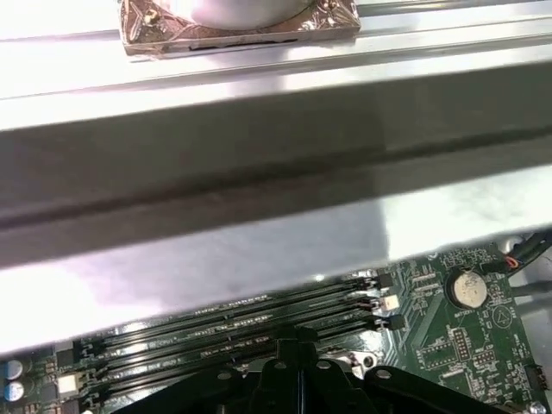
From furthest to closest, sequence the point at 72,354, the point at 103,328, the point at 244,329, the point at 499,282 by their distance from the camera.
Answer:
1. the point at 499,282
2. the point at 244,329
3. the point at 72,354
4. the point at 103,328

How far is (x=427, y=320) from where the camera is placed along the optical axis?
18.9cm

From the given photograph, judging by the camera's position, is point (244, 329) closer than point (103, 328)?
No

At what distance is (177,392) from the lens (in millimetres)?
95

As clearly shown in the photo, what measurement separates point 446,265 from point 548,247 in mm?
79

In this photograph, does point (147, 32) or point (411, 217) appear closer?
point (411, 217)

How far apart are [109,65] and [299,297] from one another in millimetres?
179

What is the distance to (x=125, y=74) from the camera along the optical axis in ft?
0.683

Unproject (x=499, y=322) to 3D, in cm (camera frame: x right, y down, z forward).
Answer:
(13.0, 6.3, 19.5)

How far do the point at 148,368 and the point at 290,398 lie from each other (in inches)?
3.92

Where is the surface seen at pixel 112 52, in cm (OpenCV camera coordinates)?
(-10.1, -10.0, 21.2)

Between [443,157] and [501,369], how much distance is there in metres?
0.210

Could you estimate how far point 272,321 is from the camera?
0.175 meters

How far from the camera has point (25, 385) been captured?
0.498ft

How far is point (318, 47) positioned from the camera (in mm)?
233

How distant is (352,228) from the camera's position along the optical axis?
3.4cm

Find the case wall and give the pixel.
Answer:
[259,172]

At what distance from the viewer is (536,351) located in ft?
0.684
